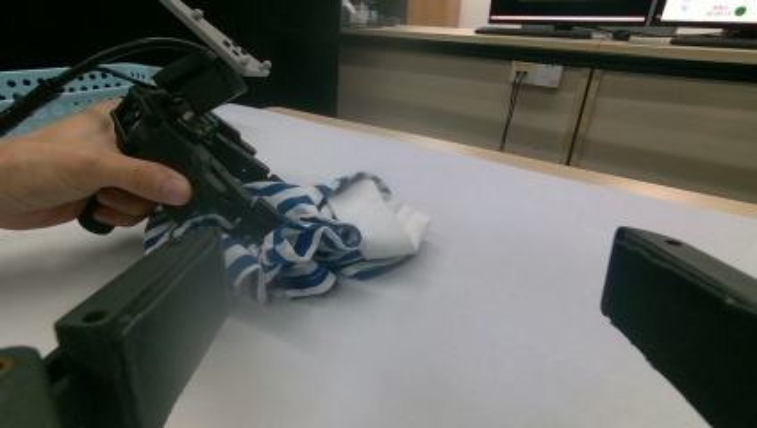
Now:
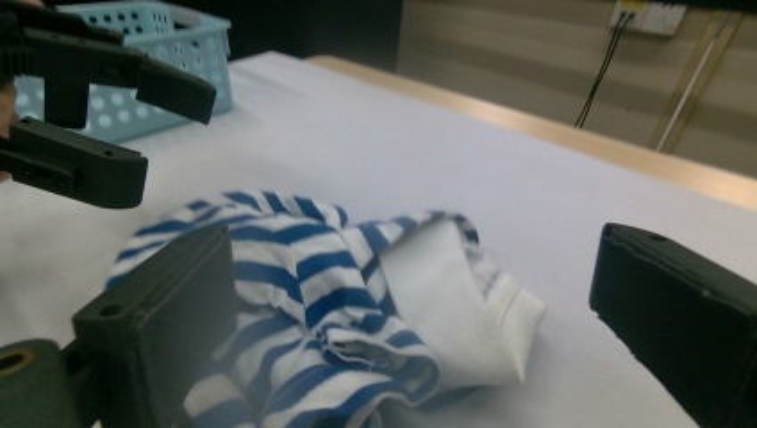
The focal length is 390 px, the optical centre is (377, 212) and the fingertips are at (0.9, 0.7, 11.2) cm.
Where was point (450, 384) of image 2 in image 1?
[374, 259]
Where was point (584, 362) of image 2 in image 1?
[461, 255]
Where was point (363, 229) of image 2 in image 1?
[317, 186]
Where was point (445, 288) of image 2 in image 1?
[368, 210]
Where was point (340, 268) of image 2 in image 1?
[304, 204]
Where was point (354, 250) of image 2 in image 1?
[311, 195]
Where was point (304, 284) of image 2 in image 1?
[286, 214]
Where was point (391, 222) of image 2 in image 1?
[334, 181]
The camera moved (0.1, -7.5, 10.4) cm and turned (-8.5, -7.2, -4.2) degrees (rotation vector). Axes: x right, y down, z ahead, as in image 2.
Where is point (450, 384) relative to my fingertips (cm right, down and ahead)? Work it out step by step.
Match in image 1: (374, 259)
Lens distortion: small
Without the rotation = (374, 259) rotated by (8.5, 7.2, 4.2) degrees = (422, 202)
Parallax in y = 202 - 384 = -182 px
Pixels from centre = 202 - 212 = -10 px
Depth = (focal length * move down - pixels from centre * move ahead) / parallax = (390 * (-7.5) - (-10) * 10.4) / (-182) = (-2925 - (-104)) / (-182) = -2821 / (-182) = 15.5 cm
Right of the camera = (x - centre x) * depth / focal length = (450 - 377) * 15.5 / 390 = 2.9 cm
Down from the camera = (y - centre y) * depth / focal length = (384 - 212) * 15.5 / 390 = 6.8 cm
From the fingertips = (right, down, depth) - fingertips = (2.9, 6.8, 15.5) - (0.9, 0.7, 11.2) = (2.0, 6.1, 4.3) cm
Between the fingers? no
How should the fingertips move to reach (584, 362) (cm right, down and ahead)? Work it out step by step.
Match in image 1: (461, 255)
Lens distortion: small
Without the rotation = (461, 255) rotated by (8.5, 7.2, 4.2) degrees = (512, 205)
Parallax in y = 205 - 362 = -157 px
Pixels from centre = 205 - 212 = -7 px
Depth = (focal length * move down - pixels from centre * move ahead) / parallax = (390 * (-7.5) - (-7) * 10.4) / (-157) = (-2925 - (-72.8)) / (-157) = -2852.2 / (-157) = 18.2 cm
Right of the camera: about 9.8 cm
Down from the camera: about 7.1 cm
From the fingertips = (right, down, depth) - fingertips = (9.8, 7.1, 18.2) - (0.9, 0.7, 11.2) = (8.9, 6.4, 7.0) cm
Between the fingers? no
